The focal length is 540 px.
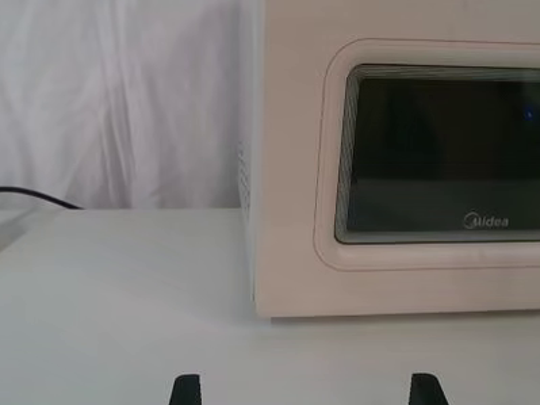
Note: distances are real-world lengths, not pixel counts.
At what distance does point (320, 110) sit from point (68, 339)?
9.53 inches

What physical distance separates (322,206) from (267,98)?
84 millimetres

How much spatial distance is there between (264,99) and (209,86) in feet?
1.112

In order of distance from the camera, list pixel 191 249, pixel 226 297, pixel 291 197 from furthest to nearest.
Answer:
pixel 191 249
pixel 226 297
pixel 291 197

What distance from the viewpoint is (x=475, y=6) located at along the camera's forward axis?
319mm

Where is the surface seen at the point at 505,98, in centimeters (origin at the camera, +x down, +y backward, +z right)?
(-6.9, -35.1, 15.5)

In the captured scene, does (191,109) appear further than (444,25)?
Yes

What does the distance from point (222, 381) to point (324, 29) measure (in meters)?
0.230

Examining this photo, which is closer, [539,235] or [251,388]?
[251,388]

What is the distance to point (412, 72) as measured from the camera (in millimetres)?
336

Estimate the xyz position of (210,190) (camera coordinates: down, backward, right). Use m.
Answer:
(-0.016, -0.704, -0.077)

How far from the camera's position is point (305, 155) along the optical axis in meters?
0.350

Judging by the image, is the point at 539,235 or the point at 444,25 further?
the point at 539,235

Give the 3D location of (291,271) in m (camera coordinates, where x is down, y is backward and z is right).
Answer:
(0.049, -0.383, 0.016)

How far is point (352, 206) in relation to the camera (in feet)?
1.221

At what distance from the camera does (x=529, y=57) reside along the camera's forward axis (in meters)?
0.337

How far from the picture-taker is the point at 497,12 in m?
0.322

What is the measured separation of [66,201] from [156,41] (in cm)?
23.2

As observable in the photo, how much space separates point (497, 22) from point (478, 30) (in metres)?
0.012

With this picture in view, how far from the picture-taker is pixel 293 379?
0.352m

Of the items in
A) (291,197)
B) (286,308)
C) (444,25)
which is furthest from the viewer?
(286,308)

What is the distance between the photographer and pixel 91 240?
0.546 meters

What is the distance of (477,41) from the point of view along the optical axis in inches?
12.91
